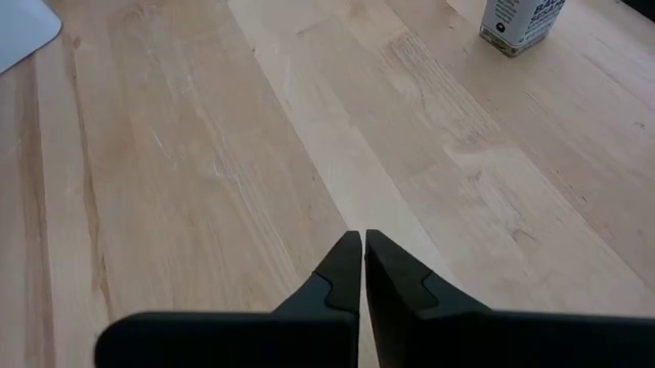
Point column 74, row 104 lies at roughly 14 inches from the camera.
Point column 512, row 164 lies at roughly 9 inches from the camera.
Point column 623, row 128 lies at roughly 9 inches from the camera.
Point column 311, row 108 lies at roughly 12 inches from the camera.
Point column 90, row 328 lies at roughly 10 inches from the camera.
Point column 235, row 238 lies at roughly 10 inches from the camera.
